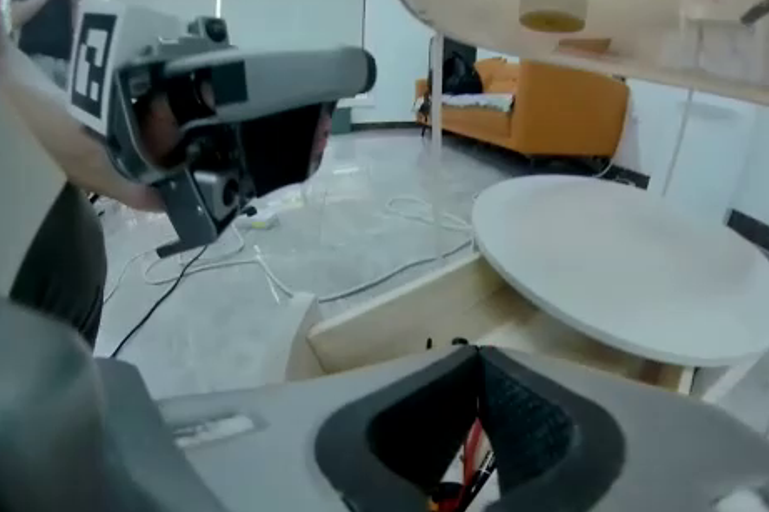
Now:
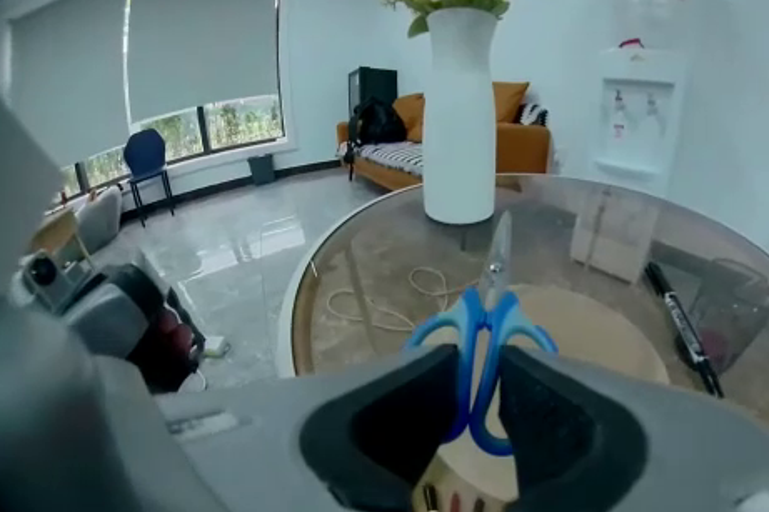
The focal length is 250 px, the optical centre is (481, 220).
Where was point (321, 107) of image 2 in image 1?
[401, 69]
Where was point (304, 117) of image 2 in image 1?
[383, 77]
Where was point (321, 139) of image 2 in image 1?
[397, 100]
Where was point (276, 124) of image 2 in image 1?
hidden
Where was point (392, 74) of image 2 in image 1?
[472, 41]
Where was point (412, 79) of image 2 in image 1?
[492, 44]
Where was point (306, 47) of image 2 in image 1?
[391, 12]
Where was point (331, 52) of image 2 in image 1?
[414, 19]
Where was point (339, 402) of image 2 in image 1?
on the gripper
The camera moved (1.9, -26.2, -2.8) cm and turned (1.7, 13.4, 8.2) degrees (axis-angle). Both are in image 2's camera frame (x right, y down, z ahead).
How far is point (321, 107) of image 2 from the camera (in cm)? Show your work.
Same point in image 1: (401, 69)
Lens distortion: too large to triangulate
Depth by eye ≈ 249.9 cm
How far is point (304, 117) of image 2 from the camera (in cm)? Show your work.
Same point in image 1: (383, 77)
Lens distortion: too large to triangulate
Depth by eye ≈ 241.9 cm
